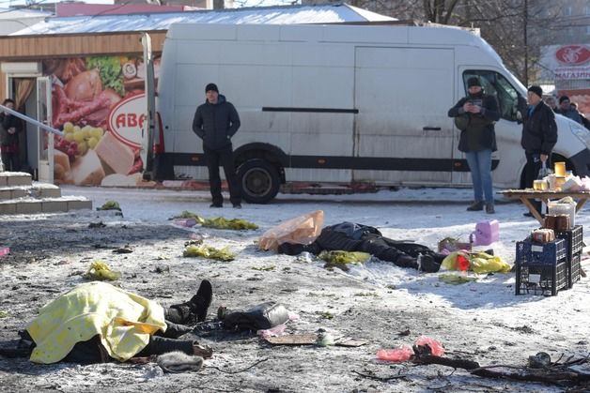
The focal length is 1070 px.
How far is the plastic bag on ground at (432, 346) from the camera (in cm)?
704.7
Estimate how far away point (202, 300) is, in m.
8.078
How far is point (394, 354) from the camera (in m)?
6.961
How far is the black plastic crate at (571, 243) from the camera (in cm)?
1009.0
